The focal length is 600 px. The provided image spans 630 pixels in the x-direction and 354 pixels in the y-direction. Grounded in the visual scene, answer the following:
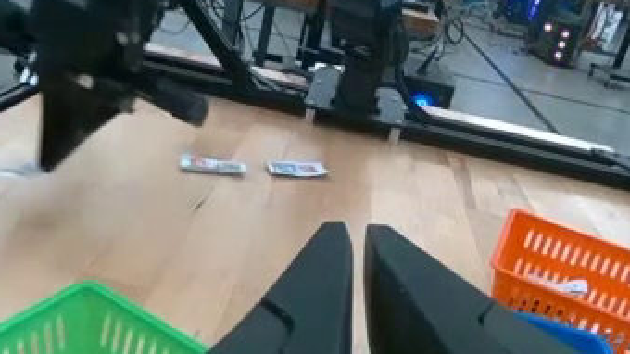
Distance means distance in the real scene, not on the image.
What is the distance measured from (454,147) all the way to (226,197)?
366mm

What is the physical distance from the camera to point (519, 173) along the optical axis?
2.531 feet

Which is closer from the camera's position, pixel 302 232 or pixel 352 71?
pixel 302 232

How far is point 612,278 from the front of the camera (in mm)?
469

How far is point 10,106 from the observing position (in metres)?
0.653

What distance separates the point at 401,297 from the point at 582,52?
4694 mm

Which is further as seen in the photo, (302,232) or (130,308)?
(302,232)

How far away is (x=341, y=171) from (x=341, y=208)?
8.9 centimetres

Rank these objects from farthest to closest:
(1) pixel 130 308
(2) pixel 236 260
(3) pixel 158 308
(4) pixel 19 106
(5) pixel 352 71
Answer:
(5) pixel 352 71 → (4) pixel 19 106 → (2) pixel 236 260 → (3) pixel 158 308 → (1) pixel 130 308

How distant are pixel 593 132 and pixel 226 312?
10.264 ft

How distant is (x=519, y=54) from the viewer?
4164mm

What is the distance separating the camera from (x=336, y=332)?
0.228ft

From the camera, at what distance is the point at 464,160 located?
0.773 metres

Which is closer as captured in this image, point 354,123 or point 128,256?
point 128,256

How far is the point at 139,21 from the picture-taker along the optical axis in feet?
1.381

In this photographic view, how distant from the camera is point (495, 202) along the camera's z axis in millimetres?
671

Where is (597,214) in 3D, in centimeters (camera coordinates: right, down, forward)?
(31.8, 4.1, 69.9)

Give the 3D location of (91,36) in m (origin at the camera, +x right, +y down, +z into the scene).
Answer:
(-0.150, -0.094, 0.398)

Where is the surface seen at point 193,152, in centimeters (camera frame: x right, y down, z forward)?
(-12.8, -2.6, 63.3)

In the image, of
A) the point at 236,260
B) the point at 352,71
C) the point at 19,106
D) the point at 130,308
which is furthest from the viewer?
the point at 352,71

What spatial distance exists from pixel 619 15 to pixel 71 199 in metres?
4.444

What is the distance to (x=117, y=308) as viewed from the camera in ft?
0.925

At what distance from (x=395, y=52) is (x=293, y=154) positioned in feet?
0.646
